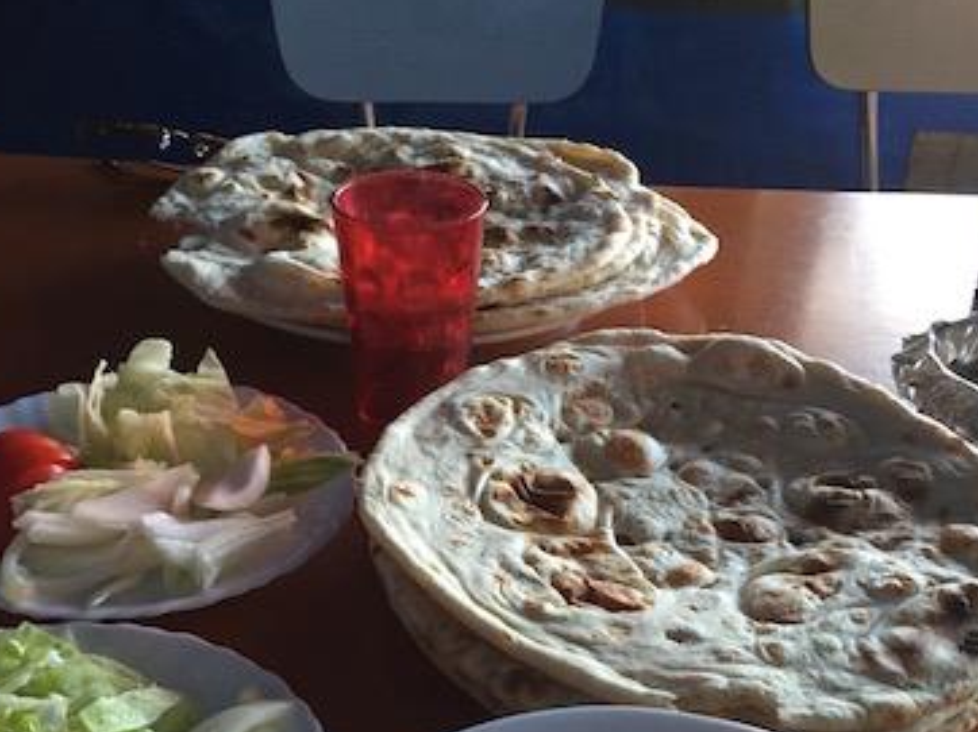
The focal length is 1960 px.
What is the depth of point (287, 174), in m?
1.132
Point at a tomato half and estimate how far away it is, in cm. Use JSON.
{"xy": [4, 482], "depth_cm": 84.4}
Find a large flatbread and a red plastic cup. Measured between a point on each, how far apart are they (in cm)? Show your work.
Large flatbread: pixel (528, 225), depth ≈ 108.1 cm
Red plastic cup: pixel (406, 282), depth ≈ 93.0 cm
Difference in the image plane ≈ 8.7 cm
Depth difference = 108.1 − 93.0 = 15.1 cm
Distance = √(difference in the image plane² + depth difference²) = √(8.7² + 15.1²) = 17.4 cm
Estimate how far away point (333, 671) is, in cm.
81.9
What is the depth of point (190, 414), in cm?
90.0
